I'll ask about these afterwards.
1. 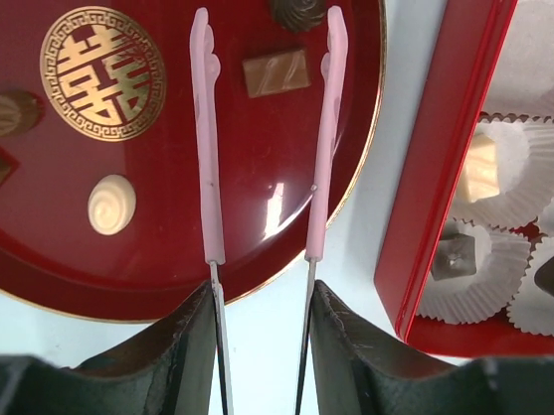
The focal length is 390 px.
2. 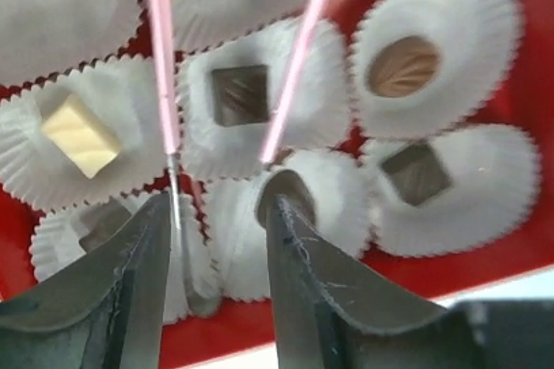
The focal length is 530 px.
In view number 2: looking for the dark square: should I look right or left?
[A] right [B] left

[A]

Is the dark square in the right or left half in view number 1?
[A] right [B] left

[A]

